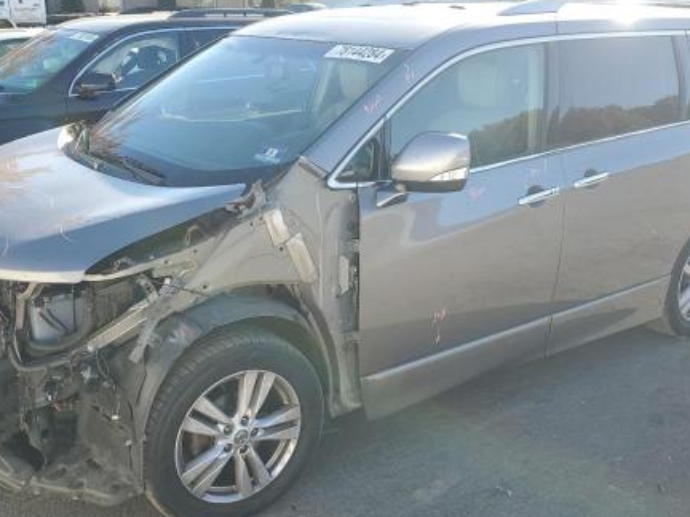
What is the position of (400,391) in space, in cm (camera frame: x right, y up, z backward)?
(24, -59, -380)

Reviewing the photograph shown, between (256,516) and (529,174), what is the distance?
6.48 ft

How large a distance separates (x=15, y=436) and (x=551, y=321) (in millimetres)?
2606

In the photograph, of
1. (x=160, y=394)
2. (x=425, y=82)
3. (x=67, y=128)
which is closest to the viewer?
(x=160, y=394)

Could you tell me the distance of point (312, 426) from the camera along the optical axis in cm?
356

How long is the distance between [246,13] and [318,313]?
5913 millimetres

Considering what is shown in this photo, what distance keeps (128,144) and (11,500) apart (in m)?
1.64

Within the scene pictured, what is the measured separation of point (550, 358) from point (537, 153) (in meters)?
1.50

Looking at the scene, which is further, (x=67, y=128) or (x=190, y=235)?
(x=67, y=128)

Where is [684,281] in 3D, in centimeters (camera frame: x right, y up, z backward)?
(204, -14, -525)

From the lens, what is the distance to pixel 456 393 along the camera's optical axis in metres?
4.63

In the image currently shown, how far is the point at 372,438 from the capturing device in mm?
4160

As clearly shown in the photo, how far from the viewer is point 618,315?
4.82 m

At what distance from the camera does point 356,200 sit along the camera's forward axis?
3479 mm

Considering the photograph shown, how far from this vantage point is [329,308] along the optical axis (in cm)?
349

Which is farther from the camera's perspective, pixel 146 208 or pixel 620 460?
pixel 620 460

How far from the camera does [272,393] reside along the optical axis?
3480mm

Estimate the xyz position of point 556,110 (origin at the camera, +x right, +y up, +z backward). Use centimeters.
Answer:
(101, 71, -420)

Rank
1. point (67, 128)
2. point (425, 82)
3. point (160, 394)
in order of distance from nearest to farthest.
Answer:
point (160, 394) < point (425, 82) < point (67, 128)

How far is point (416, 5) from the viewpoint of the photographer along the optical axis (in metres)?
4.70

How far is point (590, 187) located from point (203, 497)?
2.38 meters

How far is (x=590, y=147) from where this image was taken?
4.35m

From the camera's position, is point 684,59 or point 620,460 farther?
point 684,59
